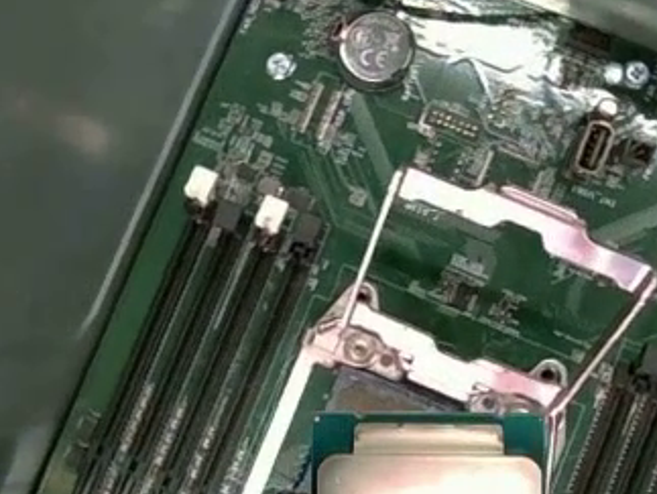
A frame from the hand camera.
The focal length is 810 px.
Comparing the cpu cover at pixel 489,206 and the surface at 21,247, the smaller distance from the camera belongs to the surface at 21,247.
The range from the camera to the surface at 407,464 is 0.154 metres.
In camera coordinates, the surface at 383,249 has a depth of 0.225 metres.
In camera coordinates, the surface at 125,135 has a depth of 0.195 metres.
